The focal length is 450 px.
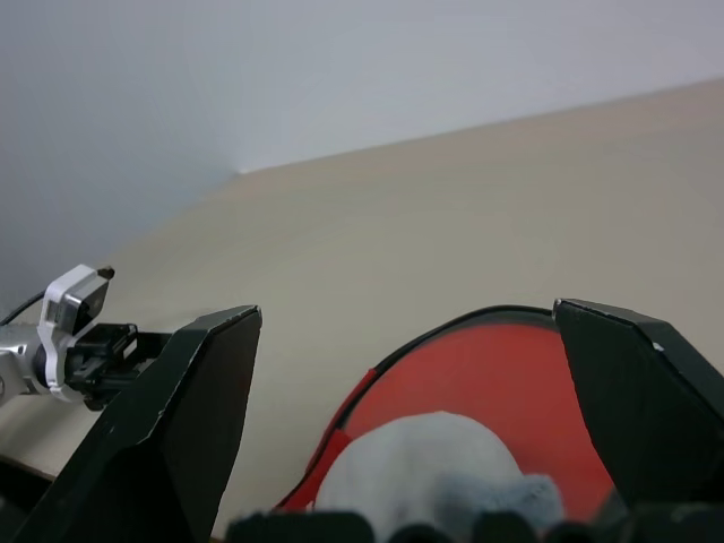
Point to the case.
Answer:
[497,361]

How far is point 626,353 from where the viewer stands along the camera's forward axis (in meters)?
0.076

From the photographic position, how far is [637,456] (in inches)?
2.86

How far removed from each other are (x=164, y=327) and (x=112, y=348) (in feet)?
0.442

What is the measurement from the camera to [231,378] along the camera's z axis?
0.270 feet

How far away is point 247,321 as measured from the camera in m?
0.093

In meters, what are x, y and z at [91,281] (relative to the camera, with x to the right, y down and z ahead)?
(-0.216, 0.008, 0.360)

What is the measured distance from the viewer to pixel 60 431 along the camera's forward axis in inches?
15.04

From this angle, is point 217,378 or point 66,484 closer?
point 66,484

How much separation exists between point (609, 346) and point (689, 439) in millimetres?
21

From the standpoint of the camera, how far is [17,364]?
339 millimetres

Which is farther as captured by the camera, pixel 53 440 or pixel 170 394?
pixel 53 440

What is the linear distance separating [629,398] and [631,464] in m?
0.011

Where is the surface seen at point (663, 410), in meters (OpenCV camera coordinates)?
(0.047, 0.021, 0.067)

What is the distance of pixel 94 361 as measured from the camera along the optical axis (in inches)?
13.50

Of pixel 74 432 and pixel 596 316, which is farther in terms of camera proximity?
pixel 74 432

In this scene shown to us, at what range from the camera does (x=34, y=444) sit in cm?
38.0
